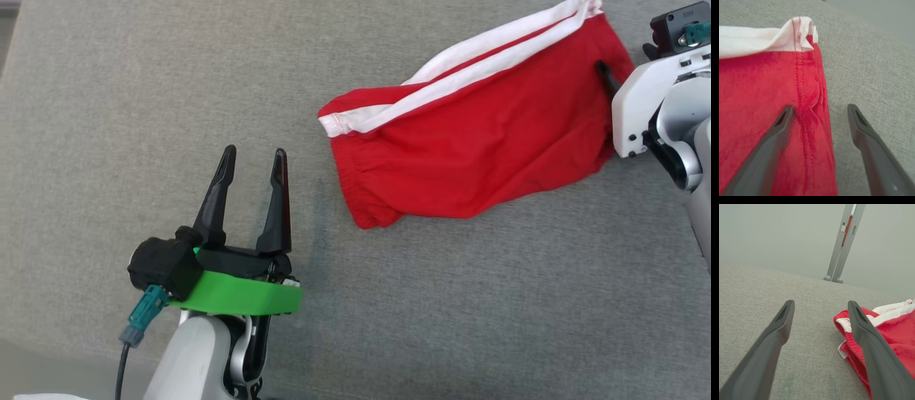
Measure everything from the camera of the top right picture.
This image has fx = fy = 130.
From where the picture was taken, the stitched hem at column 800, row 81 is about 0.11 m away.
The stitched hem at column 800, row 81 and the surface at column 885, row 119 are 0.08 m apart.
Depth-wise, the surface at column 812, row 12 exceeds the surface at column 794, row 139 by 0.05 m.
The camera depth at the surface at column 790, row 188 is 0.08 m.
The camera sees the surface at column 858, row 136 at a depth of 0.08 m.
